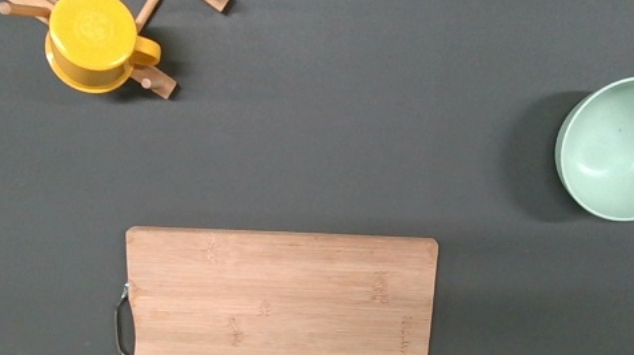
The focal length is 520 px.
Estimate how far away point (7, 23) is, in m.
0.514
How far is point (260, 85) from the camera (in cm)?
52.2
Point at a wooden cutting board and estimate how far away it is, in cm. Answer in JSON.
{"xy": [272, 333], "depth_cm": 56.8}
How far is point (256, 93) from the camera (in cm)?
52.4
